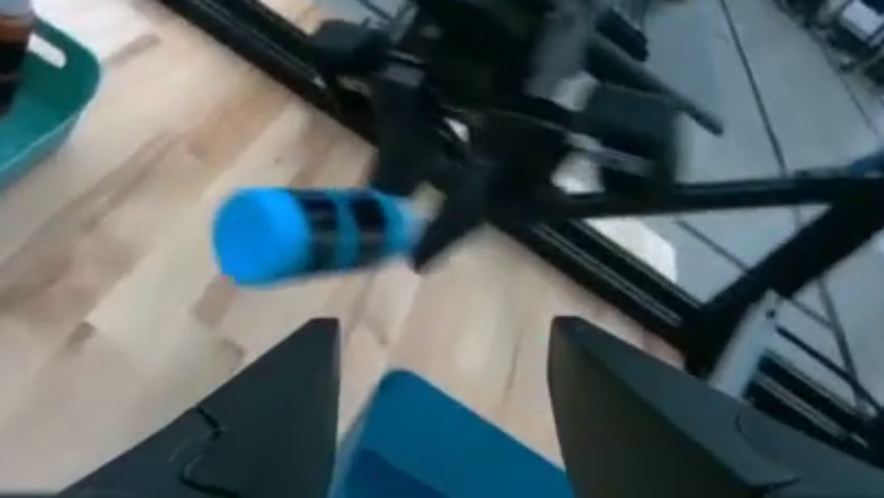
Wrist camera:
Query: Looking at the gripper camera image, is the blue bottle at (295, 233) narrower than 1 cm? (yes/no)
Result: No.
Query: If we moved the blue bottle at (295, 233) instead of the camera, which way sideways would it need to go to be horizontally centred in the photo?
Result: right
